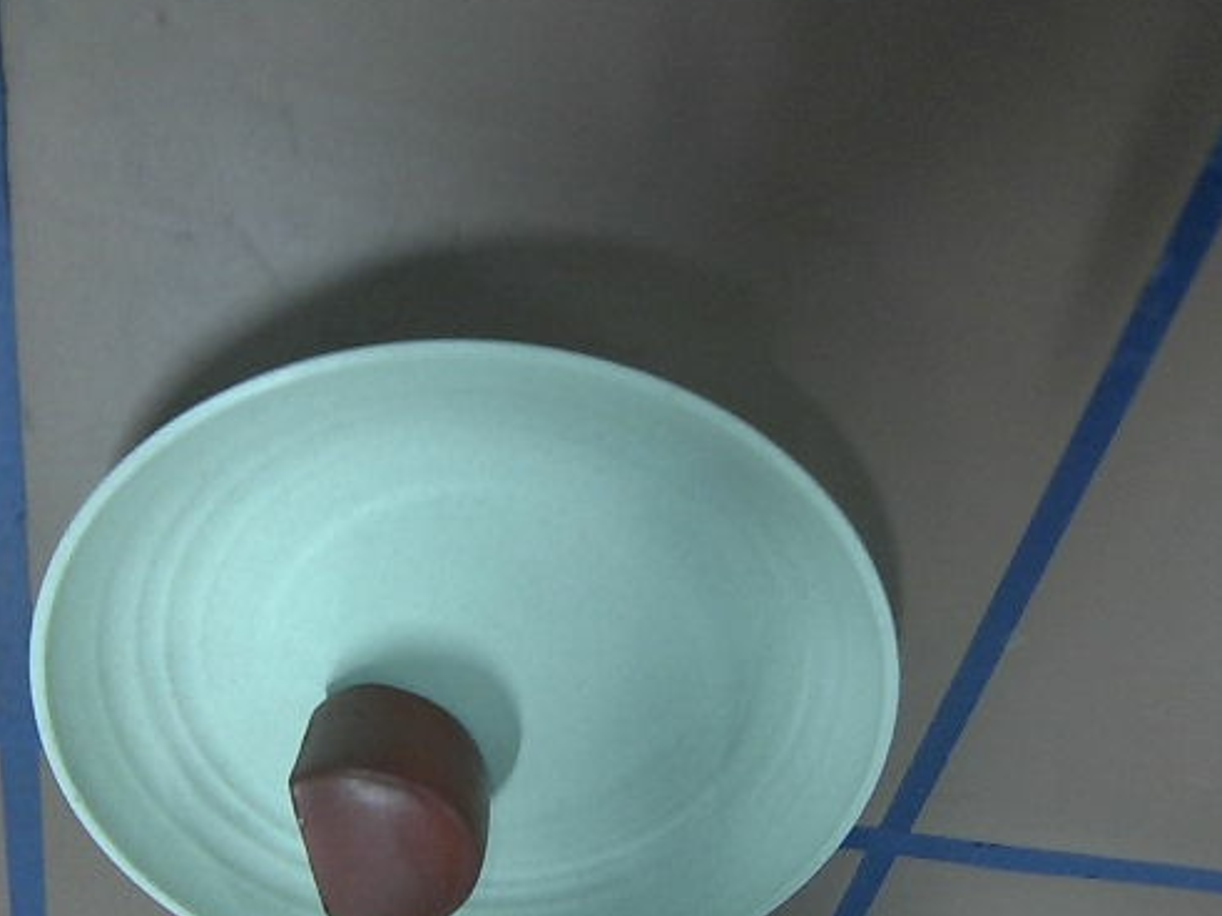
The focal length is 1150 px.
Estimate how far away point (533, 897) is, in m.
0.33
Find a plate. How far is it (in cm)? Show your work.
Pixel: (513, 531)
Edge pixels: (33, 670), (897, 670)
Size in pixels = 897 − 33 = 864 px
True size ≈ 19.3 cm
Depth = focal length × true size / size in pixels = 1150 × 19.3 / 864 = 25.7 cm
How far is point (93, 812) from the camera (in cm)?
27.4
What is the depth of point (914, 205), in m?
0.23
